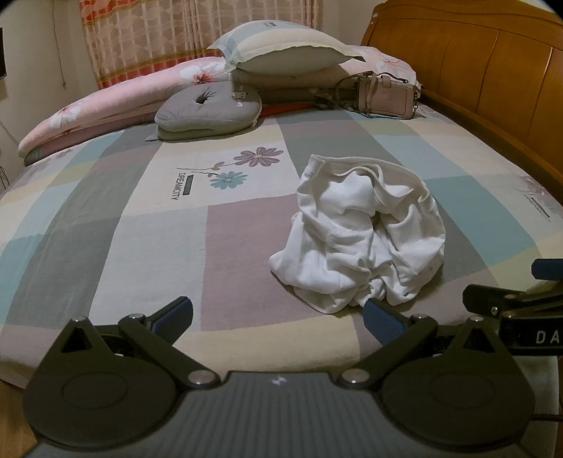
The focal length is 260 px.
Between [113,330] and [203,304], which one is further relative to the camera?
[203,304]

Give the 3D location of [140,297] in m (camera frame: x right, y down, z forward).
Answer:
(-0.181, 0.077, 0.301)

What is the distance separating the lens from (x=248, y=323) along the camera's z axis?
28.1cm

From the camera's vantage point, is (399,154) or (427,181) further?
(399,154)

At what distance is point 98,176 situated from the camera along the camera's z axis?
55.7 cm

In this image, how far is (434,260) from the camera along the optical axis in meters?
0.277

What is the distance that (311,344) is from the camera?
0.263 m

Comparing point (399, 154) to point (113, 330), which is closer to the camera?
point (113, 330)

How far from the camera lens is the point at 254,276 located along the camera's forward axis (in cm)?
32.7

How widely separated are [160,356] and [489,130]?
105.1cm

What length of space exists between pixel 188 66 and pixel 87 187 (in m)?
0.587

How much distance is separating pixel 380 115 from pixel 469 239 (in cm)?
59.9

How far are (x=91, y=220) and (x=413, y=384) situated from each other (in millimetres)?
552

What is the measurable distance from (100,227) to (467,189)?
0.733 metres

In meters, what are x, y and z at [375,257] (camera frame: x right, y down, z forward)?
(0.104, 0.021, 0.273)

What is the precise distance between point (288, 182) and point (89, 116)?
921mm

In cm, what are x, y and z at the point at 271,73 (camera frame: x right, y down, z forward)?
(-3.0, -54.2, 75.0)

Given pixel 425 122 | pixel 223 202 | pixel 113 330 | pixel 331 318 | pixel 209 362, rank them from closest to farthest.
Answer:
pixel 113 330 → pixel 209 362 → pixel 331 318 → pixel 223 202 → pixel 425 122

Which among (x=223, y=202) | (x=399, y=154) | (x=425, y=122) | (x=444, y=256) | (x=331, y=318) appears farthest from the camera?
(x=425, y=122)

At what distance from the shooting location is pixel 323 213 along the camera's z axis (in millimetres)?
289

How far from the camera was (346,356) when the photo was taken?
25.3 cm

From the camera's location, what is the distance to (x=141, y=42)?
1590 mm

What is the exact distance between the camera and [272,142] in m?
0.614
